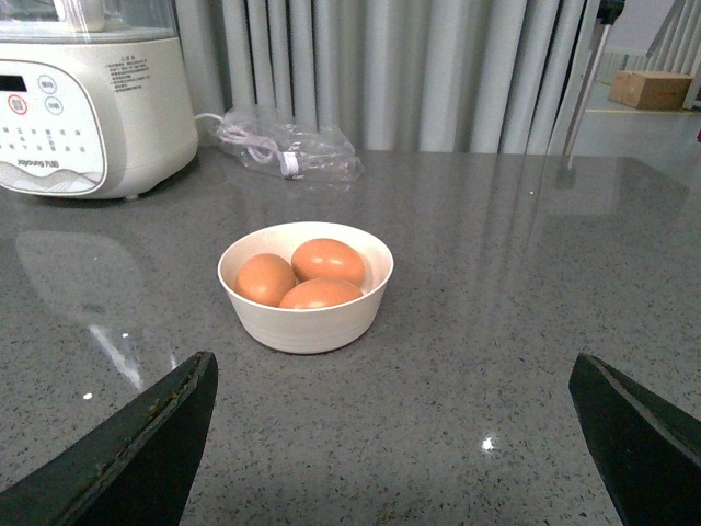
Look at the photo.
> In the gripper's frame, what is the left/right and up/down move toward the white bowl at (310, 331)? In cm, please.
3.3 left, then 9.3 down
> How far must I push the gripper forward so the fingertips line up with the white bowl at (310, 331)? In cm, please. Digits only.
13.0
